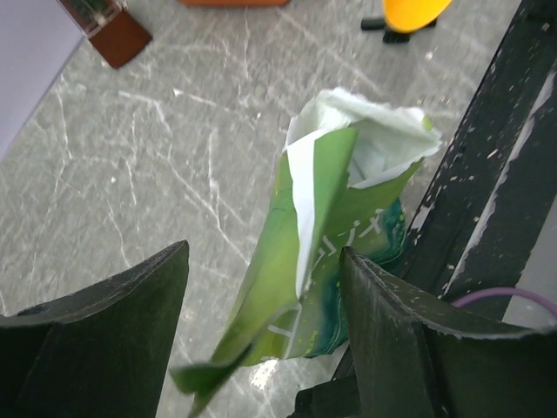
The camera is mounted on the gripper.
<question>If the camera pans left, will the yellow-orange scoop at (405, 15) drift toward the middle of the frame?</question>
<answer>no</answer>
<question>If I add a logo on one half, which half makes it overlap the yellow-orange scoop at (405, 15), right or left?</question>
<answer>right</answer>
